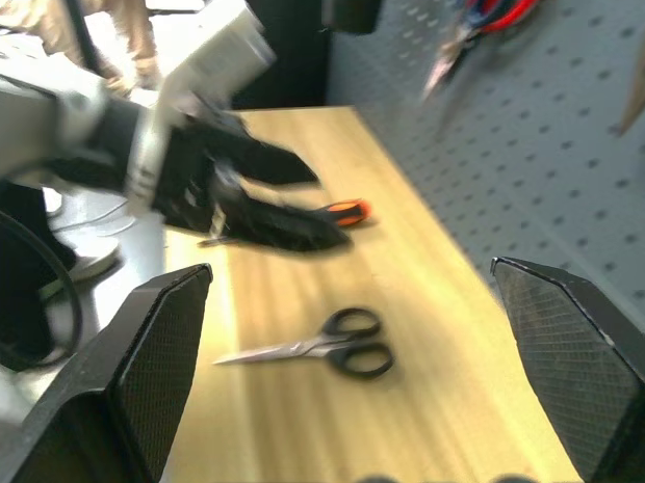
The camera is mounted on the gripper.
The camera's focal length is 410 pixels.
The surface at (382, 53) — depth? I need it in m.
0.566 metres
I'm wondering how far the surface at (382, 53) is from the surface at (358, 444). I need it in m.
0.495 metres
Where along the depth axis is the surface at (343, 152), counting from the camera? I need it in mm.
585 millimetres
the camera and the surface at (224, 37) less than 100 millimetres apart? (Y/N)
N
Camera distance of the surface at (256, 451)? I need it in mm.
286 millimetres
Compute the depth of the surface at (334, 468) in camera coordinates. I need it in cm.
27.7 centimetres
